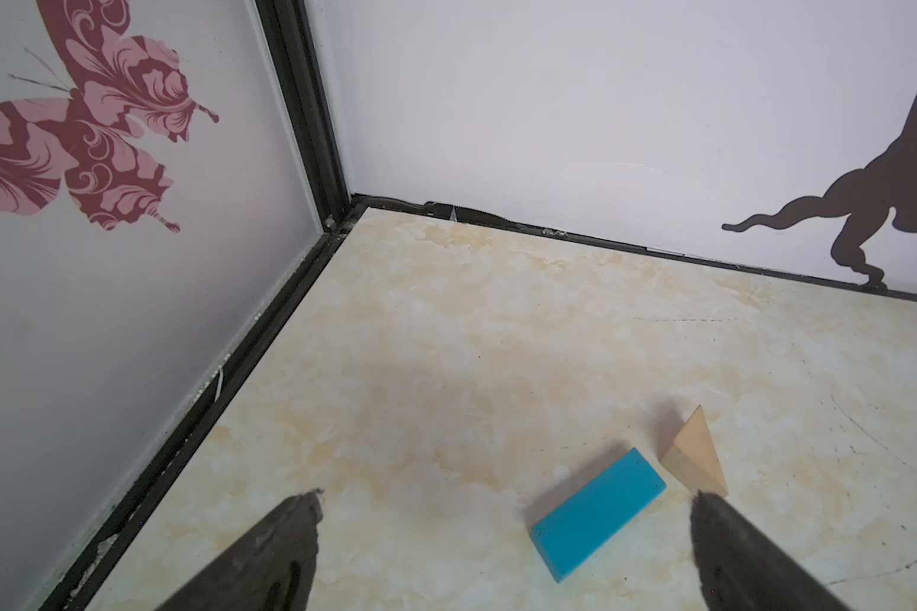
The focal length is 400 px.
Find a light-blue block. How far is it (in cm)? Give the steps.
Position in the image: (573, 532)
Edges: (542, 557), (649, 464)
Apparent size = √((649 − 542)² + (557 − 464)²) = 142 px
Physical size ≈ 9.1 cm
Depth = focal length × physical size / apparent size = 400 × 9.1 / 142 = 25.6 cm
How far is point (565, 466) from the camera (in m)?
0.276
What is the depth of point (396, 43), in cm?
38.3
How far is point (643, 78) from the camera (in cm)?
36.2
